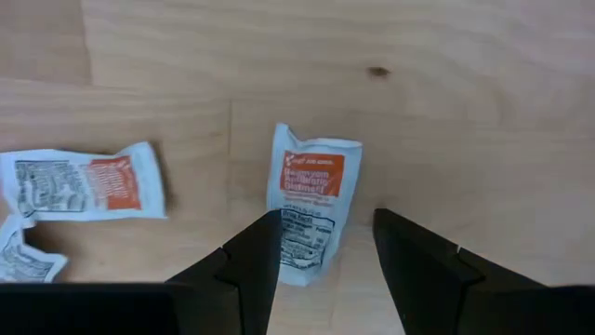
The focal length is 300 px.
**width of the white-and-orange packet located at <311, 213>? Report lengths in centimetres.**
2.9 centimetres

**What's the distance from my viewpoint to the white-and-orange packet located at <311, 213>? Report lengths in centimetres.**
10.6 centimetres

